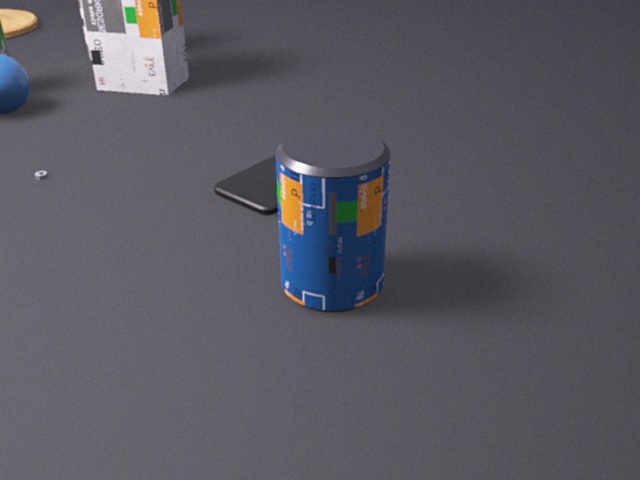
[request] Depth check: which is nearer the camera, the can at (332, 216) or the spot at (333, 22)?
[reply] the can at (332, 216)
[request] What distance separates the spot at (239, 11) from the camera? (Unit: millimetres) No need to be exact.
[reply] around 1198 mm
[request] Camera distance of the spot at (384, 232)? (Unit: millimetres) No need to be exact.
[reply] around 468 mm
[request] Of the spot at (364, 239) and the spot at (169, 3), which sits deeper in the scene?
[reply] the spot at (169, 3)
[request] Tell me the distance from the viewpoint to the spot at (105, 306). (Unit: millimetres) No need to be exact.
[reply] around 485 mm
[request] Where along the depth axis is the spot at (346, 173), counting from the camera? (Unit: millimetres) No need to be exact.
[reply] around 420 mm
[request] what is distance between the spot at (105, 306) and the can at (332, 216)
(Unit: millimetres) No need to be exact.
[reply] around 177 mm
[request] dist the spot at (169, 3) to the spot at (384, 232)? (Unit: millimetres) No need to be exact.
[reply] around 497 mm
